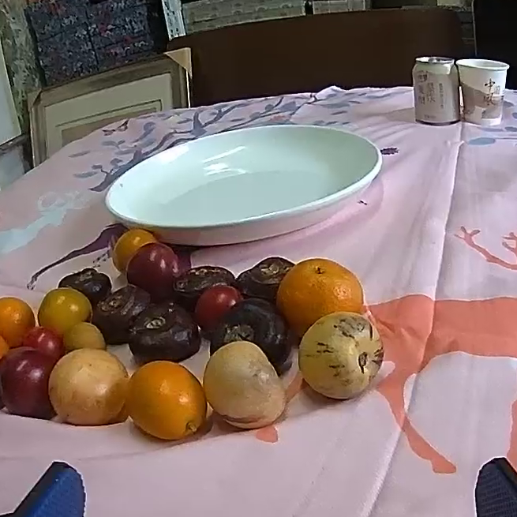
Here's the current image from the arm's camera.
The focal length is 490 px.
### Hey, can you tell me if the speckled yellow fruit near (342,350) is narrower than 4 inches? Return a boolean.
true

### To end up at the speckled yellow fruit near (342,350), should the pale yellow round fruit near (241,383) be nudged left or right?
right

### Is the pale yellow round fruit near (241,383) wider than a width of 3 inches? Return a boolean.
false

